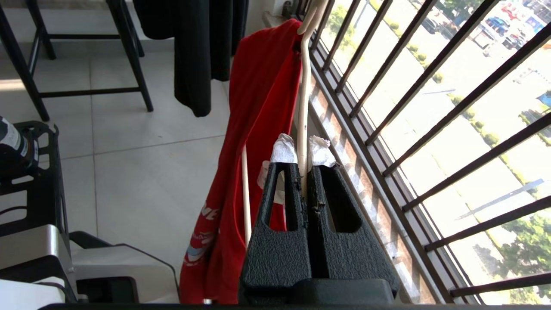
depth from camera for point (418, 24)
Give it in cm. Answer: Its depth is about 75.9cm.
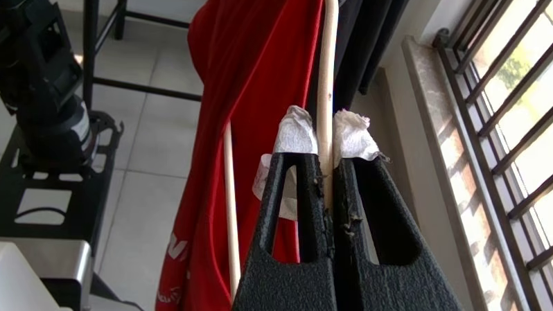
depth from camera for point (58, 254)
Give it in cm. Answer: Its depth is about 56.2cm.
